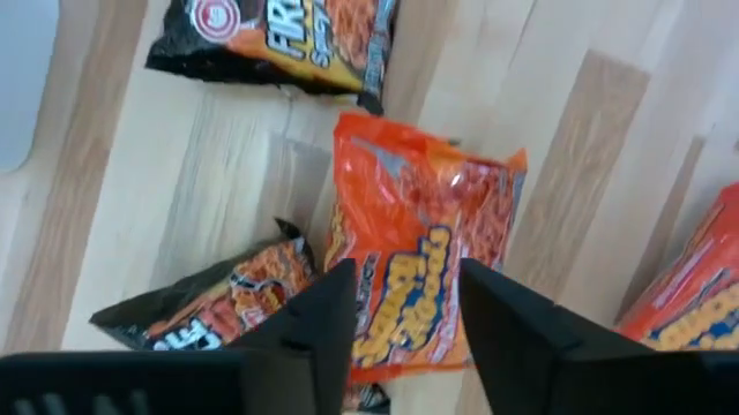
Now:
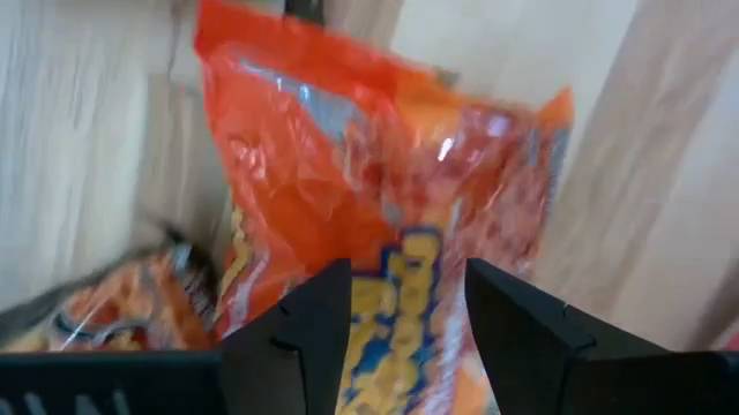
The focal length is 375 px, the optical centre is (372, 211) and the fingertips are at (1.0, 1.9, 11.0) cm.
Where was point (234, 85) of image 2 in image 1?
[347, 151]
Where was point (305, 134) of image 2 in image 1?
[380, 175]
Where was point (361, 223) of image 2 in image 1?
[408, 222]
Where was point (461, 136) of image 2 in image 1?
[462, 176]
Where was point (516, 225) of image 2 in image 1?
[492, 230]
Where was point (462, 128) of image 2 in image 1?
[463, 172]
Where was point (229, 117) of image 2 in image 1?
[344, 167]
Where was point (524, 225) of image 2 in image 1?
[497, 230]
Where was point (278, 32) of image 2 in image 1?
[370, 124]
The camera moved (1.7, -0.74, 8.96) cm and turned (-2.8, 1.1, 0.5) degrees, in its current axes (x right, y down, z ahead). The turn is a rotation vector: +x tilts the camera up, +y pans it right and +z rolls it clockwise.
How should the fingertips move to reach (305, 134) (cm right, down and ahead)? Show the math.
Match in image 1: (380, 175)
Lens distortion: small
Without the rotation = (380, 175) rotated by (2.8, -1.1, -0.5) degrees = (372, 156)
Shift in x = 372 − 305 = 67 px
Pixels from centre = 372 − 372 = 0 px
Depth = (focal length × move right − pixels from centre × move ahead) ÷ shift = (375 × 1.7 − 0 × 8.96) ÷ 67 = (637.5 − 0) ÷ 67 = 637.5 ÷ 67 = 9.5 cm
Right of the camera = (x − centre x) × depth ÷ focal length = (305 − 372) × 9.5 ÷ 375 = -1.7 cm
Down from the camera = (y − centre y) × depth ÷ focal length = (134 − 211) × 9.5 ÷ 375 = -2.0 cm
From the fingertips = (right, down, depth) − fingertips = (-1.7, -2.0, 9.5) − (1.0, 1.9, 11.0) = (-2.7, -3.9, -1.5) cm
Is that point where the fingertips would close? no
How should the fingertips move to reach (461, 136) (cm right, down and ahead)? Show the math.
Match in image 1: (462, 176)
Lens distortion: small
Without the rotation = (462, 176) rotated by (2.8, -1.1, -0.5) degrees = (455, 157)
Shift in y = 157 − 136 = 21 px
Pixels from centre = 157 − 211 = -54 px
Depth = (focal length × move down − pixels from centre × move ahead) ÷ shift = (375 × (-0.74) − (-54) × 8.96) ÷ 21 = (-277.5 − (-483.84)) ÷ 21 = 206.34 ÷ 21 = 9.8 cm
Right of the camera = (x − centre x) × depth ÷ focal length = (461 − 372) × 9.8 ÷ 375 = 2.3 cm
Down from the camera = (y − centre y) × depth ÷ focal length = (136 − 211) × 9.8 ÷ 375 = -2.0 cm
From the fingertips = (right, down, depth) − fingertips = (2.3, -2.0, 9.8) − (1.0, 1.9, 11.0) = (1.3, -3.9, -1.2) cm
Is that point where the fingertips would close? no
